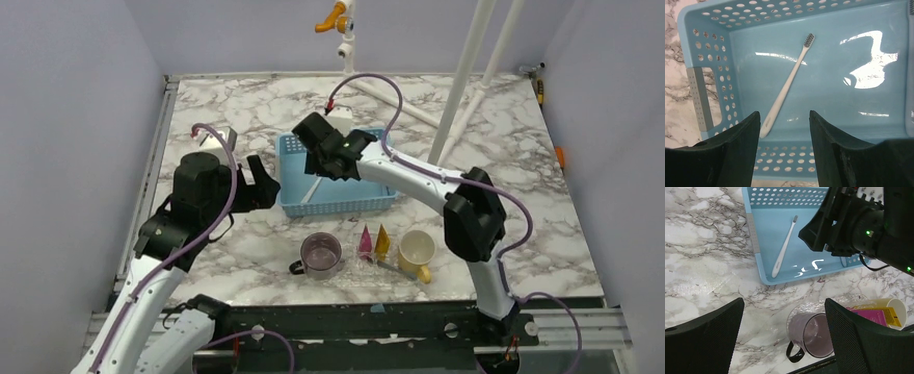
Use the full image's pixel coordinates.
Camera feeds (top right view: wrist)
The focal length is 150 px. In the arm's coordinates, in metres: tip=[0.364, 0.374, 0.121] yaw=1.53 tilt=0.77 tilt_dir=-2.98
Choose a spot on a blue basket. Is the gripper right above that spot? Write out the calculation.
Blue basket: at (700, 97)
Spot straight below the gripper: (799, 99)
Error right in the picture: about -0.109 m
Error up in the picture: about 0.013 m
Picture right, in the arm's axes = (cos(yaw), sin(yaw)) = (cos(1.53), sin(1.53)) = (0.041, 0.999)
Picture up, in the arm's axes = (-sin(yaw), cos(yaw)) = (-0.999, 0.041)
Move = error right * picture right + error up * picture up = -0.109 * (0.041, 0.999) + 0.013 * (-0.999, 0.041) = (-0.017, -0.108) m
Goal = tip + move = (0.364, 0.374) + (-0.017, -0.108) = (0.347, 0.266) m
Length of the move = sqrt((-0.017)^2 + (-0.108)^2) = 0.109 m
Lined up (within 0.02 m)? 0.109 >= 0.02, so no
